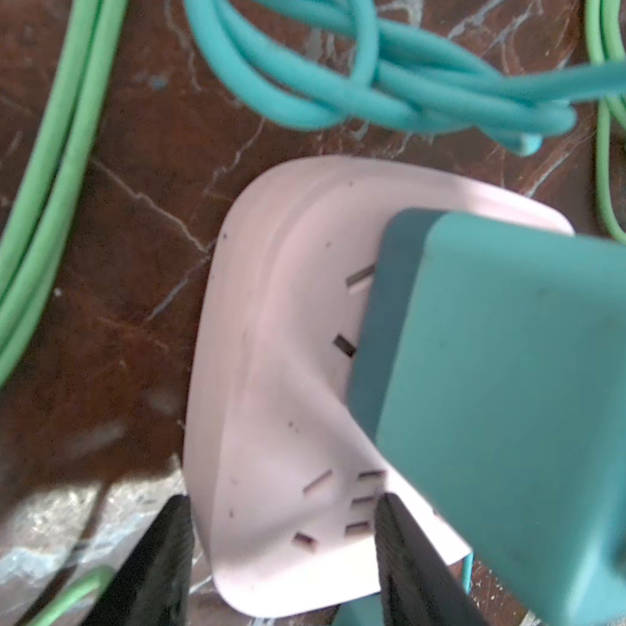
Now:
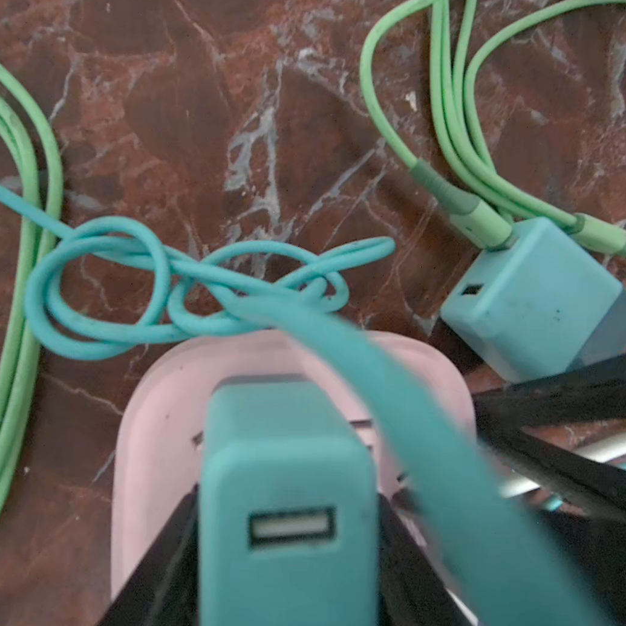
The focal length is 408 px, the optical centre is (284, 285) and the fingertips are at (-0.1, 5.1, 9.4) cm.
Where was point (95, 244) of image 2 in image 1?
out of view
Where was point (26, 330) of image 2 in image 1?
[91, 78]
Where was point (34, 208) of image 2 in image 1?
out of view
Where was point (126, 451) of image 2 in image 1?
[263, 281]
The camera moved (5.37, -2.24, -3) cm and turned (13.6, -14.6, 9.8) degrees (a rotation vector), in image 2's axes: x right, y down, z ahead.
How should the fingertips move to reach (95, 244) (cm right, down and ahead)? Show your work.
Match in image 1: out of view, so can't triangulate
Depth by eye ≈ 10.1 cm
Right of the camera = (x - centre x) · depth / focal length = (95 - 284) · 10.1 / 408 = -4.7 cm
Down from the camera = (y - centre y) · depth / focal length = (244 - 285) · 10.1 / 408 = -1.0 cm
From the fingertips = (right, down, depth) - fingertips = (-4.7, -1.0, 10.1) - (-0.1, 5.1, 9.4) = (-4.6, -6.1, 0.7) cm
Between the fingers? no
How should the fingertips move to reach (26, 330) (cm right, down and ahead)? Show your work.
Match in image 1: (91, 78)
Lens distortion: small
Corrected for the turn = (91, 78) rotated by (-13.6, 14.6, -9.8) degrees = (197, 222)
Disparity in x = 197 - 26 = 171 px
Pixels from centre = 197 - 284 = -87 px
Depth = (focal length · move right - pixels from centre · move ahead) / disparity = (408 · 5.37 - (-87) · (-3)) / 171 = (2190.96 - 261) / 171 = 1929.96 / 171 = 11.3 cm
Right of the camera = (x - centre x) · depth / focal length = (26 - 284) · 11.3 / 408 = -7.1 cm
Down from the camera = (y - centre y) · depth / focal length = (330 - 285) · 11.3 / 408 = 1.2 cm
From the fingertips = (right, down, depth) - fingertips = (-7.1, 1.2, 11.3) - (-0.1, 5.1, 9.4) = (-7.0, -3.9, 1.9) cm
Between the fingers? no
